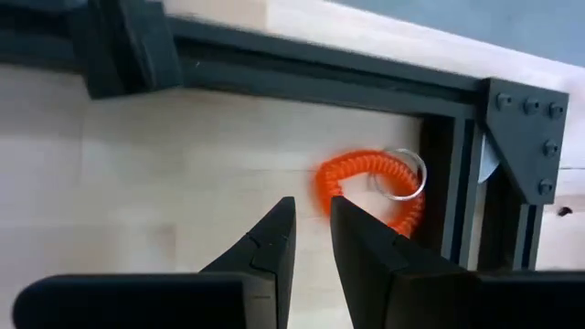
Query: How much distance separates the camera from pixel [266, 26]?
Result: 0.127 metres
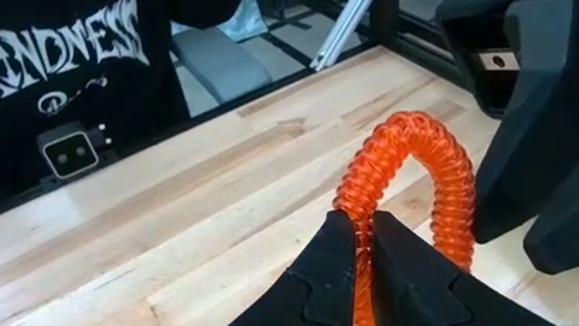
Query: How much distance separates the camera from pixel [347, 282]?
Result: 0.072 metres
